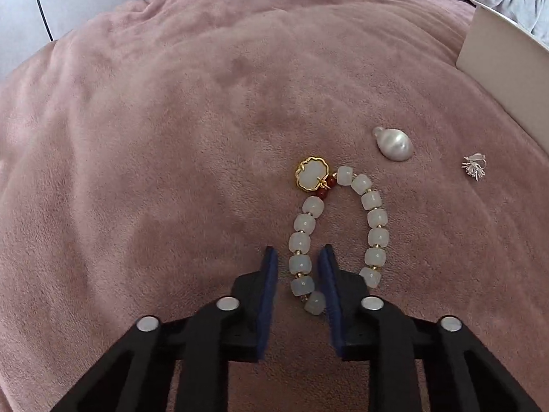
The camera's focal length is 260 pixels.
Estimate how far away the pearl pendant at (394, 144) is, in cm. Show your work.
Actual size ≈ 2.1 cm
Endpoints: (388, 128), (401, 161)
Size in pixels = √((401 - 388)² + (161 - 128)²) = 35 px
Depth = focal length × actual size / size in pixels = 260 × 2.1 / 35 = 15.6 cm
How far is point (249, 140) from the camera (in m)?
0.143
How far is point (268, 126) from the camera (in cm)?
14.9
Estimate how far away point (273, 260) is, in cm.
10.3
